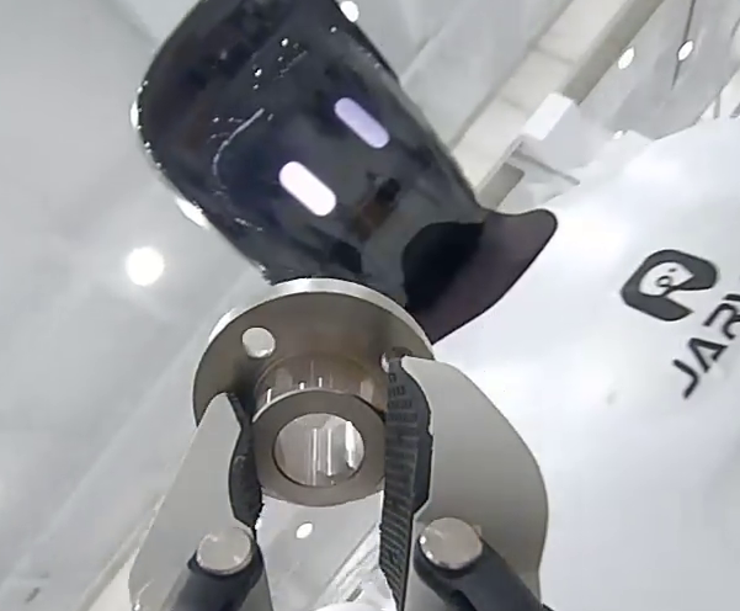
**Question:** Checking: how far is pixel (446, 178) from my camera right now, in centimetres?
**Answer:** 39.9 cm

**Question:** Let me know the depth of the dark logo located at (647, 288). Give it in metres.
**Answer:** 0.240 m

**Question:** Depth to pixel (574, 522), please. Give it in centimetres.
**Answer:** 22.7 cm

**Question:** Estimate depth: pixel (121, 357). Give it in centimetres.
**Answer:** 426.6 cm

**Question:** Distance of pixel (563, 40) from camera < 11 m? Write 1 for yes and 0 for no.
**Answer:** 1

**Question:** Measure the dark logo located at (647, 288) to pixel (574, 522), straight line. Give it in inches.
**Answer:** 3.9 in

